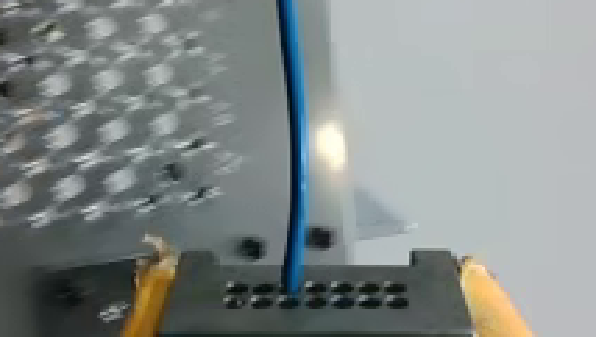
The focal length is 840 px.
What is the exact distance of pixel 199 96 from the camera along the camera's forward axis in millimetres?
337

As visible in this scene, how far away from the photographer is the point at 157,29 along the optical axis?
33.2cm

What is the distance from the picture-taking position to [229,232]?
0.343m

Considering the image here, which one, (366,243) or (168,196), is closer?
(168,196)

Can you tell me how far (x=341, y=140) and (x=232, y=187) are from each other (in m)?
0.050

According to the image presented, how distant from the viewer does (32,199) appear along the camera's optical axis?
1.065ft

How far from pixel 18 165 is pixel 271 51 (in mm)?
109

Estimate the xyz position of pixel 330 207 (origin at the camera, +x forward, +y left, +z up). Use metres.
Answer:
(0.352, -0.013, -0.016)

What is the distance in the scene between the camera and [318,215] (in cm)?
35.1

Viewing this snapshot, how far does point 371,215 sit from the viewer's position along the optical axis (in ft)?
1.232

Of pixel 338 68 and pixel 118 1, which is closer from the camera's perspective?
pixel 118 1

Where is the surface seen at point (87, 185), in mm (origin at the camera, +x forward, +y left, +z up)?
(329, 82, -7)

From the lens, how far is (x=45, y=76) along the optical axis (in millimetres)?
324

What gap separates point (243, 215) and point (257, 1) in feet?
0.287

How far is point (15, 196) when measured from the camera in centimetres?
32.3

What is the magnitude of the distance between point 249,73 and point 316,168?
4.8 cm
